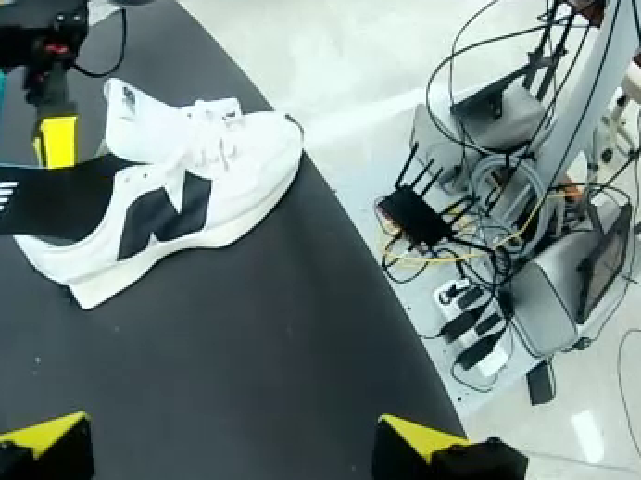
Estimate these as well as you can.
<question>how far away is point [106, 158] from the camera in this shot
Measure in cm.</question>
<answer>~27.9 cm</answer>
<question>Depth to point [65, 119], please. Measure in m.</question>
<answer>~0.239 m</answer>
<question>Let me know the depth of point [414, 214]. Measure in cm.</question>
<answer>~111.6 cm</answer>
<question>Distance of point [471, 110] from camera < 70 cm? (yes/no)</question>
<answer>no</answer>
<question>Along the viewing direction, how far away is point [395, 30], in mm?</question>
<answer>~1852 mm</answer>
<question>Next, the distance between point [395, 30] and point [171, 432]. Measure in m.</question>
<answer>~2.099 m</answer>
